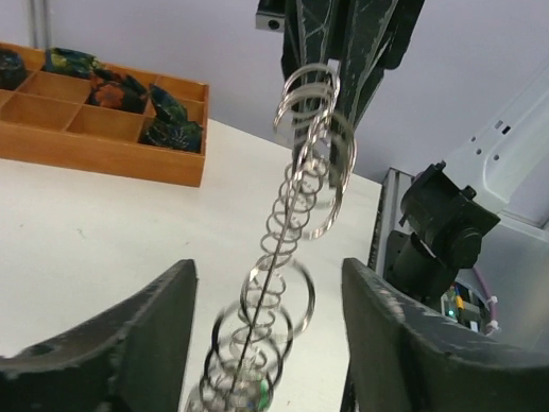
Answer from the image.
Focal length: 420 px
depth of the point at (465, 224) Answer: approximately 0.404 m
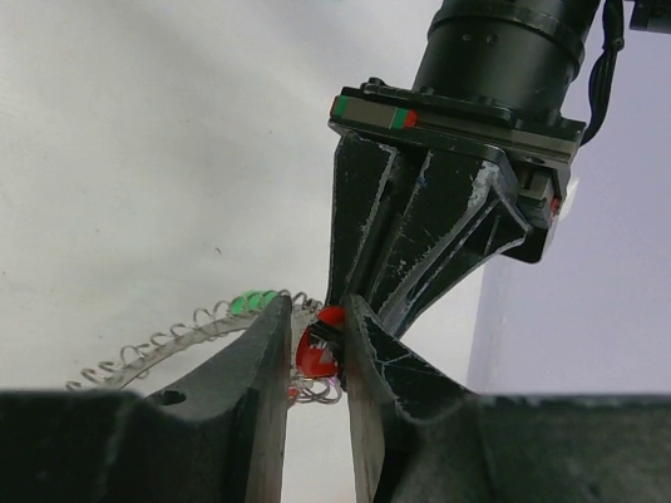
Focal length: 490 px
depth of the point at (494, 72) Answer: approximately 0.168 m
